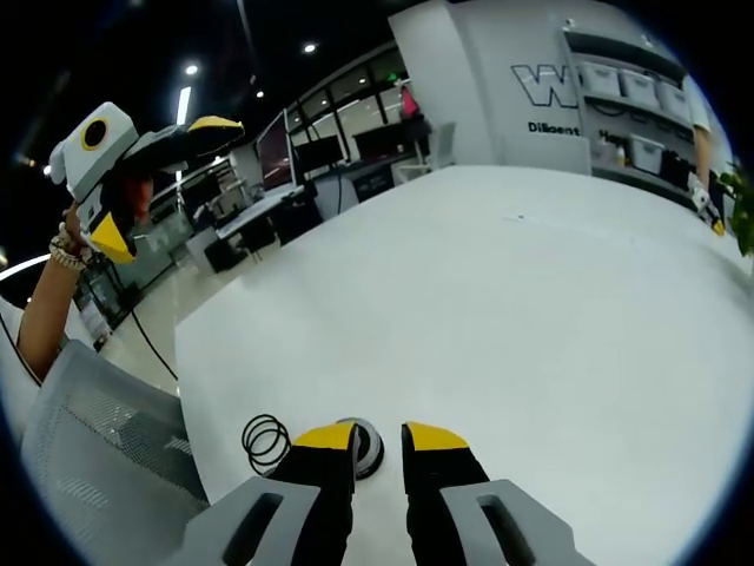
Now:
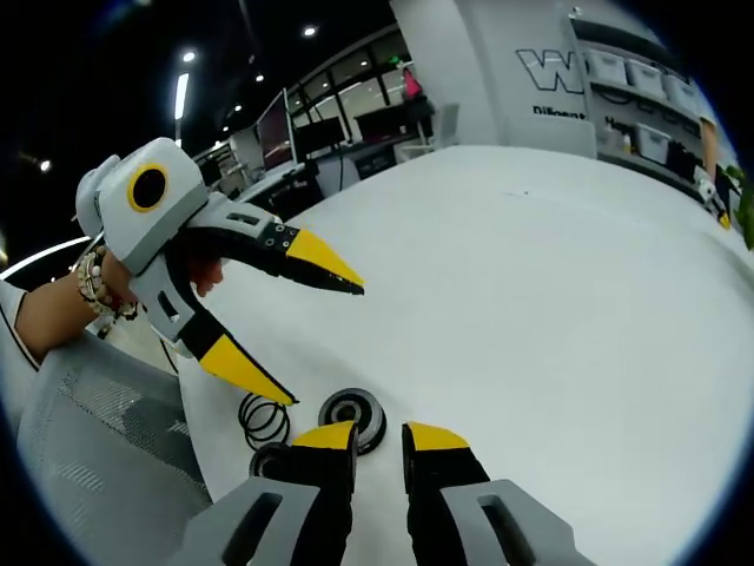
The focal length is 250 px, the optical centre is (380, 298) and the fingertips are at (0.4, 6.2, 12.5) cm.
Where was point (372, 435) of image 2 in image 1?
[371, 461]
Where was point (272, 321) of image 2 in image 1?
[271, 340]
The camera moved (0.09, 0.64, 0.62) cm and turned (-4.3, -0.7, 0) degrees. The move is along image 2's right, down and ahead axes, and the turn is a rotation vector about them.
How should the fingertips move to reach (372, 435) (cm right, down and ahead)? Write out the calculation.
Match in image 1: (371, 461)
Lens distortion: too large to triangulate
Depth ≈ 13.2 cm
Right of the camera ≈ -0.5 cm
Down from the camera ≈ 8.2 cm
From the fingertips = (right, down, depth) - fingertips = (-0.5, 8.2, 13.2) - (0.4, 6.2, 12.5) = (-0.9, 2.0, 0.7) cm
Between the fingers? no
